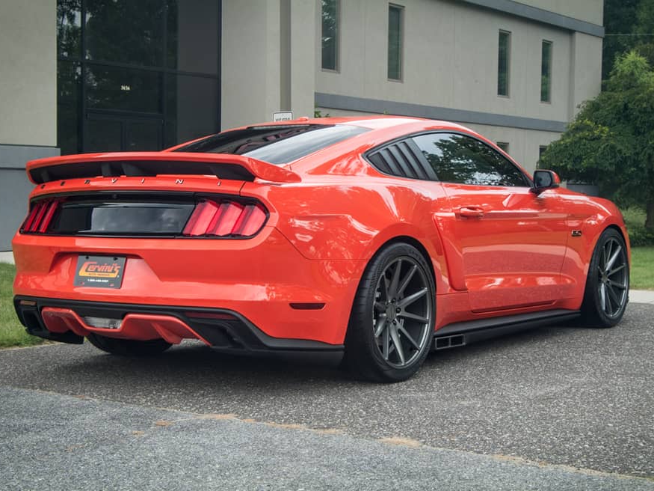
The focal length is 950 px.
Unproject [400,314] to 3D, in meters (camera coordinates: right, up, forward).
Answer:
(0.41, -0.38, 5.22)

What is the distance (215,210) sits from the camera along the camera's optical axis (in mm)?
4623

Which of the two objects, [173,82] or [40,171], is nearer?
[40,171]

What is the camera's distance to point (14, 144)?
1605 centimetres

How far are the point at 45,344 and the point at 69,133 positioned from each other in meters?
12.8

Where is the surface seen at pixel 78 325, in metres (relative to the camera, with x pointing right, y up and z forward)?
(-1.29, -0.42, 4.93)

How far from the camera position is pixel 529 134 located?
3108 centimetres

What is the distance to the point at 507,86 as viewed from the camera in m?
30.0

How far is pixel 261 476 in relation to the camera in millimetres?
3386

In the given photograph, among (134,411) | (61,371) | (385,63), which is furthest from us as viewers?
(385,63)

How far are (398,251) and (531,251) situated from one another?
1658mm

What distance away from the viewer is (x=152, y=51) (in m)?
20.3

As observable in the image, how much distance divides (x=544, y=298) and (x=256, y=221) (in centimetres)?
282

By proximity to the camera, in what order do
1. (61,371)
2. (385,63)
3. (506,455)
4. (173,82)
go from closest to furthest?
(506,455) → (61,371) → (173,82) → (385,63)

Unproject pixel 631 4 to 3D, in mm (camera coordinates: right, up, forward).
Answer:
(19429, 15395, 60573)

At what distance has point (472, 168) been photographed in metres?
6.21

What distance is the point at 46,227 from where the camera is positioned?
5139 millimetres

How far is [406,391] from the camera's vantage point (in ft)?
16.3

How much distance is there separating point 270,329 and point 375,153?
1355mm

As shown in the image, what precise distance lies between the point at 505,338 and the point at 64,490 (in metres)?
4.31

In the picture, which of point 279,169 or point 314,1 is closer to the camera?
point 279,169

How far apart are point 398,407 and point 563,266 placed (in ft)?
8.86

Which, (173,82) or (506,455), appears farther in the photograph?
(173,82)
